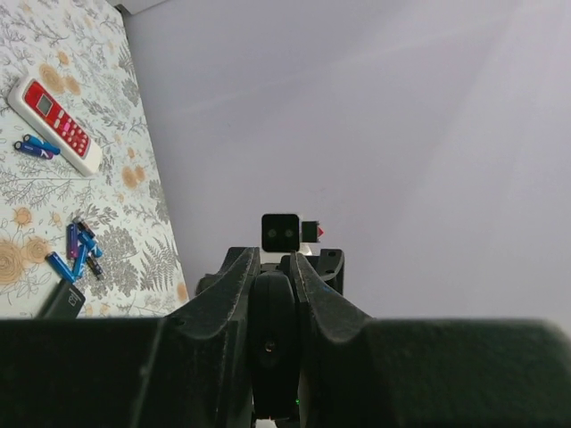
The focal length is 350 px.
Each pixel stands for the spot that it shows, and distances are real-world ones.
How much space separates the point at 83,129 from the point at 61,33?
0.161 meters

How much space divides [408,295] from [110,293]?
1.743ft

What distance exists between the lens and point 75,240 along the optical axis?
1.388 ft

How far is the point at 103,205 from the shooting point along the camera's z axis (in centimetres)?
50.5

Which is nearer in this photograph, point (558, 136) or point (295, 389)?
point (295, 389)

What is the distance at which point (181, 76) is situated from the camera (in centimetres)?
74.7

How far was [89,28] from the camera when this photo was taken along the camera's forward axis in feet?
1.920

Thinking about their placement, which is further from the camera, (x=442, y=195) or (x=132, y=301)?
(x=442, y=195)

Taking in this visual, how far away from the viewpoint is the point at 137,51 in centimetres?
75.9

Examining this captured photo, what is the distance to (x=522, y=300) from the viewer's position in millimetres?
652

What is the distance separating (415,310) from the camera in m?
0.685

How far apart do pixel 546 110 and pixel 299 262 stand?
0.737 meters

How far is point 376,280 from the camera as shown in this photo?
695 millimetres

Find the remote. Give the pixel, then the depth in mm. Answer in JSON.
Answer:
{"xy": [272, 331], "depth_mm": 87}

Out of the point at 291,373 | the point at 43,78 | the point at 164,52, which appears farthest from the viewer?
the point at 164,52

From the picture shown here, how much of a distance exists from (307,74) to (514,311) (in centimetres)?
61.3

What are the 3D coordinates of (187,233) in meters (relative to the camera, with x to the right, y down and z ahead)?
(-0.192, 0.034, 0.743)

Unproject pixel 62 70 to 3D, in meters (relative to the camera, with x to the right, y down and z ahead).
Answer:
(-0.305, -0.207, 0.489)
